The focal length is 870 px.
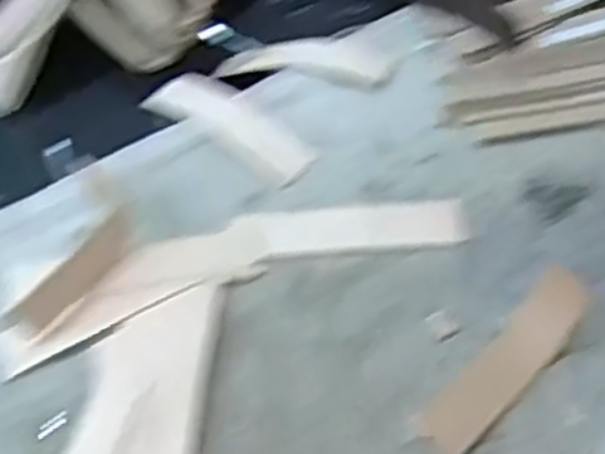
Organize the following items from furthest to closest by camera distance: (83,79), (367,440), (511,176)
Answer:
(83,79), (511,176), (367,440)

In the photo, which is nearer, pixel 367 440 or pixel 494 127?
pixel 367 440

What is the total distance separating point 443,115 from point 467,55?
0.095ft

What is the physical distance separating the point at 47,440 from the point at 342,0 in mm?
241

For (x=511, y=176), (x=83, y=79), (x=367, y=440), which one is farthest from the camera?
(x=83, y=79)

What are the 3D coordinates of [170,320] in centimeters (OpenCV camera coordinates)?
(-4.6, 3.3, 32.5)

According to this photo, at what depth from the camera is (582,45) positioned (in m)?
0.359

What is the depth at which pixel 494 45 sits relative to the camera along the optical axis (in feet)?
1.180

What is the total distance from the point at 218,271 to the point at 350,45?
0.393ft

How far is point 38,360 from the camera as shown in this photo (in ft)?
1.063

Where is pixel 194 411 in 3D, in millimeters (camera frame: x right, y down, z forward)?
(-36, 62, 308)

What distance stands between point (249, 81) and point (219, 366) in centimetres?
13.1

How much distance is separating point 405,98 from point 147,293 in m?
0.130

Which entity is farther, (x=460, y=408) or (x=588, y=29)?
(x=588, y=29)

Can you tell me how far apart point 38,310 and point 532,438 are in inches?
6.91

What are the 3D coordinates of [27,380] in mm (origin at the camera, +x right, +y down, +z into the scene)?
(-94, 53, 323)

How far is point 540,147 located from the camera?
1.140 feet

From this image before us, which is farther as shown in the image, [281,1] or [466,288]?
[281,1]

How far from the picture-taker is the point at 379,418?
0.303m

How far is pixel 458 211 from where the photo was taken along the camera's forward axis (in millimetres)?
335

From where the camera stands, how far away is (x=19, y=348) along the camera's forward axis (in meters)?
0.324

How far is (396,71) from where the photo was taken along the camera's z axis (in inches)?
14.59

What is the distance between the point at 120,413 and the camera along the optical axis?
30.9 centimetres
